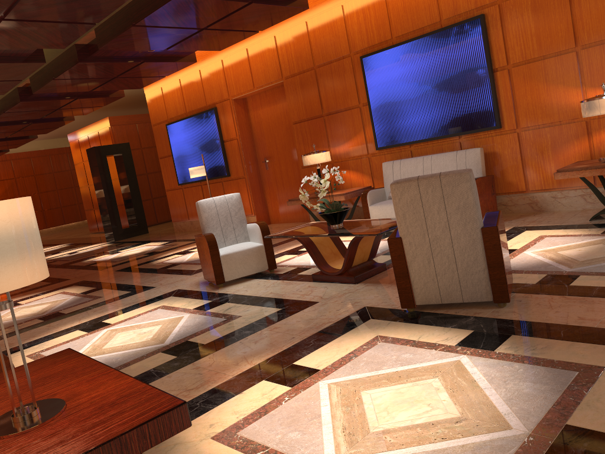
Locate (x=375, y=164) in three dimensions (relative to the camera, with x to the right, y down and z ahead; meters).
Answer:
(1.15, -0.66, 8.27)

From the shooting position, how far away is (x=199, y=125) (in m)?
11.3

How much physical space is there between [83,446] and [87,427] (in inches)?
4.9

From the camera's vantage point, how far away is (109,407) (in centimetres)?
174

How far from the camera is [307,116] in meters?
9.09

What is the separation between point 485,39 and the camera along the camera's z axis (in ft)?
21.7

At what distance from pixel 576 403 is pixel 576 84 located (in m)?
4.86

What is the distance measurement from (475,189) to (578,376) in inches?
51.2

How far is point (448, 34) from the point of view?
695 centimetres

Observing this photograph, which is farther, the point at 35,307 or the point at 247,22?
the point at 247,22

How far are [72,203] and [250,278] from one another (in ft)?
68.5

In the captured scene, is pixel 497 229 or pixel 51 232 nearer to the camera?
pixel 497 229

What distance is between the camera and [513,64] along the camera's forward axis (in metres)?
6.51

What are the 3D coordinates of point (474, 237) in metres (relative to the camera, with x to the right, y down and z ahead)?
(1.13, 0.21, 3.42)

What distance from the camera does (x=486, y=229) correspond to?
3374mm

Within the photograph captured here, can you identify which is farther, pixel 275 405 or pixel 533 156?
pixel 533 156

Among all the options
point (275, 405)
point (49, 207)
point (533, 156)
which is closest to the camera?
point (275, 405)

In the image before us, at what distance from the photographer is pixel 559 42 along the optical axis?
6080 mm

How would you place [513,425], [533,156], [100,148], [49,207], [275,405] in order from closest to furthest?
[513,425] → [275,405] → [533,156] → [100,148] → [49,207]

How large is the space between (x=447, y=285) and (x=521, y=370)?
1.04 metres

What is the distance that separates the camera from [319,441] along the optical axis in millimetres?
2286

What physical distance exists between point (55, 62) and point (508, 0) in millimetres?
6932

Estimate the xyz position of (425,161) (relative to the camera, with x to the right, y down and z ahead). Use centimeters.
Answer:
(171, -63, 732)
